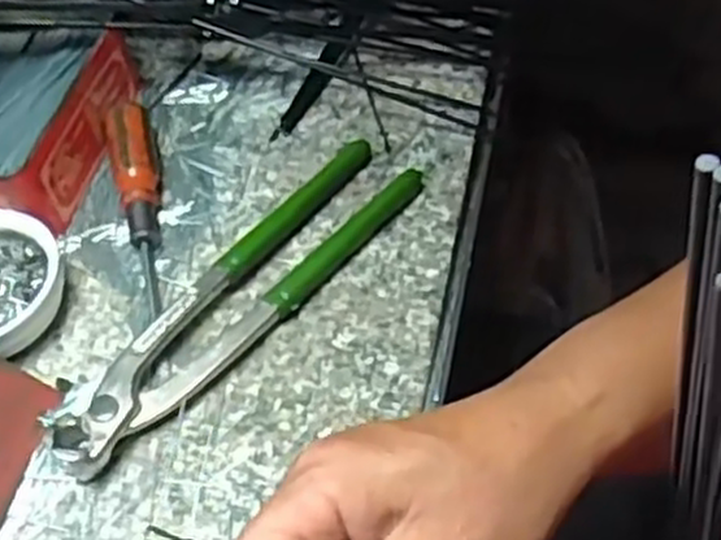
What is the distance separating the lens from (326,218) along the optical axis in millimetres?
440

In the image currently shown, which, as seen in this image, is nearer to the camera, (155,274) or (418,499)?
(418,499)

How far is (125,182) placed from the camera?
440 millimetres

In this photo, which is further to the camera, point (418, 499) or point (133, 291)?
point (133, 291)

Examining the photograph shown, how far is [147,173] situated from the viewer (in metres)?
0.443

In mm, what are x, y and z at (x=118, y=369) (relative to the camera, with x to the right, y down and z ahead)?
(-98, 40, 379)

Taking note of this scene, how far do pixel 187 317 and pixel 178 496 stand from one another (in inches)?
3.01

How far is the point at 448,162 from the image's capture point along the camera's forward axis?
0.456 meters

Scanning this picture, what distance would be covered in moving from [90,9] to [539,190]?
0.579m

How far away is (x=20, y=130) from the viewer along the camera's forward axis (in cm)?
44.3

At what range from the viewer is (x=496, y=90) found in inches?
19.40

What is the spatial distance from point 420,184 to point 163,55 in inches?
7.13

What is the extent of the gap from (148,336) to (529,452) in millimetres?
176

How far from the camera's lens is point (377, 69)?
1.668 ft

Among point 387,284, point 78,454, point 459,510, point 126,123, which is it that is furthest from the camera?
point 126,123

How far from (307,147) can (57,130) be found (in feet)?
0.393

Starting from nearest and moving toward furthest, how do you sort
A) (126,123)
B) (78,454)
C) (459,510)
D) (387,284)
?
(459,510) → (78,454) → (387,284) → (126,123)

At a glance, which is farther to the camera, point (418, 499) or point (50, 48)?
point (50, 48)

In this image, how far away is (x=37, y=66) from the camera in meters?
0.474

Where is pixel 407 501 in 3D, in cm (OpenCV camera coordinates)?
(1.3, 6.6, 26.9)

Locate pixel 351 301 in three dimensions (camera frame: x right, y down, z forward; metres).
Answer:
(-0.004, 0.014, 0.410)

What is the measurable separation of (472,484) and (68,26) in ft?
1.049

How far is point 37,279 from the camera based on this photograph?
1.356 feet
